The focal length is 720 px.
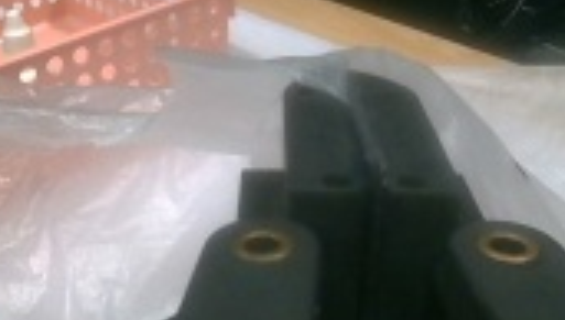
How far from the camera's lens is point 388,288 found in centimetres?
8.2

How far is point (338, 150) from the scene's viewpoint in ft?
0.301

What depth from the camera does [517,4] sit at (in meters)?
1.963

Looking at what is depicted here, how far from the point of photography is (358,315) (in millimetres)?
85

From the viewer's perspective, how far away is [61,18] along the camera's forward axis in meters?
0.560

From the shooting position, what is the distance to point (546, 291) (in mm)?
67

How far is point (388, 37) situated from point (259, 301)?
0.507 meters

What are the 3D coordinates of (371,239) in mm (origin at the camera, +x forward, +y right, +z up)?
(83, 10, -9)

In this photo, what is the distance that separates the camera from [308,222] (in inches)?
3.23

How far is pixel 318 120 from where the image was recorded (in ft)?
0.339

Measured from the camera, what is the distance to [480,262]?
7.1cm

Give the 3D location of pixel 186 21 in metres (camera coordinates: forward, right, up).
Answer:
(0.403, -0.054, 0.079)

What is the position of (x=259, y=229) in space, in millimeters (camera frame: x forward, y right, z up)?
(76, -2, -7)

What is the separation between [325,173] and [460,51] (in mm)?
476
